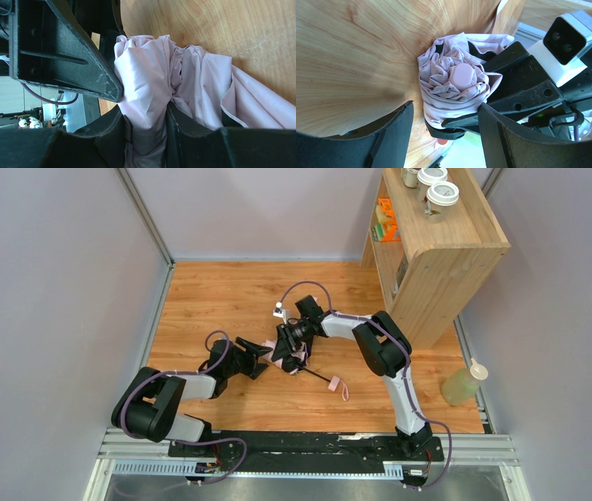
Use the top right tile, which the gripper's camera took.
Please report the distance between the fingertips and the umbrella near (460, 82).
Answer:
about 3.2cm
